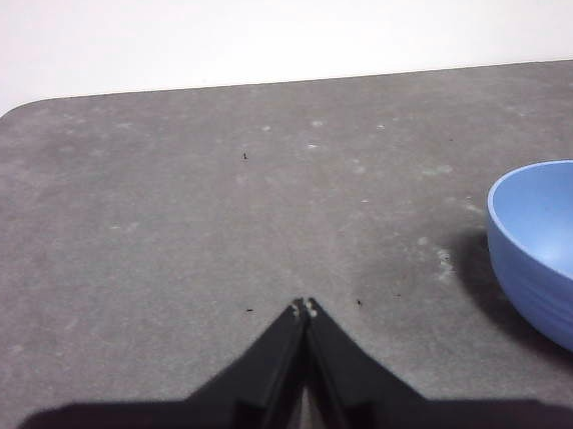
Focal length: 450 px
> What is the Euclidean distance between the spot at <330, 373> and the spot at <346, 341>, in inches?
around 0.6 in
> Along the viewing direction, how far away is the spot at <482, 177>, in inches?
around 17.5 in
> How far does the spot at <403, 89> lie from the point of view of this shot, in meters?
around 0.704 m
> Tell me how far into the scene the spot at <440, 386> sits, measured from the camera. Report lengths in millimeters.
around 247 mm
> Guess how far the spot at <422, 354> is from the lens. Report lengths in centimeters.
around 26.7 cm
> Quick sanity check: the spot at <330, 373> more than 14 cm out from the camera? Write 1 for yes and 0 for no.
0
